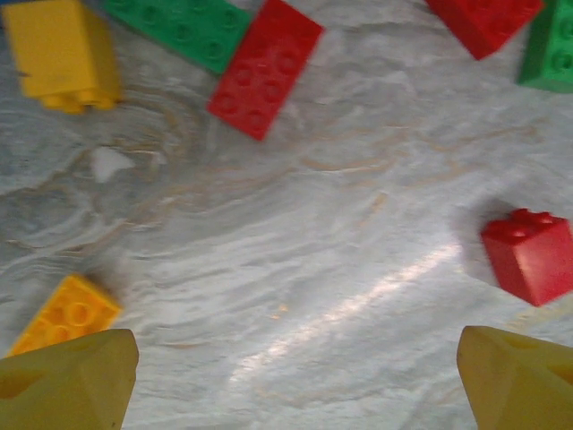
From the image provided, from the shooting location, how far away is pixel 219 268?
203mm

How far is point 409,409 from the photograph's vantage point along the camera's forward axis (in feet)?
0.731

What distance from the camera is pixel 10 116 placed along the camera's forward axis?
18.5 cm

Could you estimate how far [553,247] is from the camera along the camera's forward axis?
0.179 meters

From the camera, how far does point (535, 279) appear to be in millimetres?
181

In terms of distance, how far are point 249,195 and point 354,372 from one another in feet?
0.416

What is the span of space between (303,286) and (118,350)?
0.434ft

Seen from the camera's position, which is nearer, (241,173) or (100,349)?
(100,349)

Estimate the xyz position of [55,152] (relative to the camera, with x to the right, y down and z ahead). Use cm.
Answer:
(-12.8, -3.4, 18.8)

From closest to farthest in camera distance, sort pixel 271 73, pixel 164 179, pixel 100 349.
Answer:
pixel 100 349, pixel 271 73, pixel 164 179

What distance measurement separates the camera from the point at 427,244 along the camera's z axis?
208 mm

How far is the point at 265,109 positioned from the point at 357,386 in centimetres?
17.4

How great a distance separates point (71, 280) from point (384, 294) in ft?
0.563

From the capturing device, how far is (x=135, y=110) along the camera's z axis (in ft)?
0.617

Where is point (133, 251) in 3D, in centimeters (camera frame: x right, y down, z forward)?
(-8.9, 2.0, 19.8)

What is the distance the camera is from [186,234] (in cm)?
19.9

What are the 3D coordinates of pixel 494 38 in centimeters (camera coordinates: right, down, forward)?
(10.3, -8.9, 17.6)

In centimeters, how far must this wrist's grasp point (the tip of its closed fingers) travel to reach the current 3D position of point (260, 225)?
11.3

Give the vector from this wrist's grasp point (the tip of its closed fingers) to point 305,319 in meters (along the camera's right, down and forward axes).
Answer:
(0.008, 0.027, 0.117)

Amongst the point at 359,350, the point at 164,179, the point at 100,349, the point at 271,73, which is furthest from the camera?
the point at 359,350

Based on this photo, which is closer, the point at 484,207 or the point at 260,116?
the point at 260,116

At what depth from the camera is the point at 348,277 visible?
0.208m

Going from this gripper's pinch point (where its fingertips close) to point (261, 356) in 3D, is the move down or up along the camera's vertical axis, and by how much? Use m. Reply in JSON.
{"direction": "down", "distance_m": 0.051}

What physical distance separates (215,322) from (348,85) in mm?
155

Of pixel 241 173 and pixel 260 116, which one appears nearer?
pixel 260 116

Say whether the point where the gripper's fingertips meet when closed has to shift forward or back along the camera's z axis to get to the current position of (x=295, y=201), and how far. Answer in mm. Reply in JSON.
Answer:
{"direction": "forward", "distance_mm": 107}

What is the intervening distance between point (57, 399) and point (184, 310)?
0.143 m
